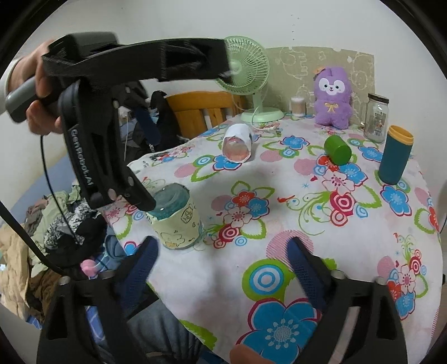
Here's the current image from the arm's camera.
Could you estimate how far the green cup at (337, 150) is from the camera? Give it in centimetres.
27.6cm.
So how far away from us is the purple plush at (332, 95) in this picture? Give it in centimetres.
Around 39.5cm.
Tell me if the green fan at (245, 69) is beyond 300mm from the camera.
yes
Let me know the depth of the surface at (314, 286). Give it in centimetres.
I'd say 6.8cm.
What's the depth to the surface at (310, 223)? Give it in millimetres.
Close to 212mm.
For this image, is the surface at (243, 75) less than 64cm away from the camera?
yes
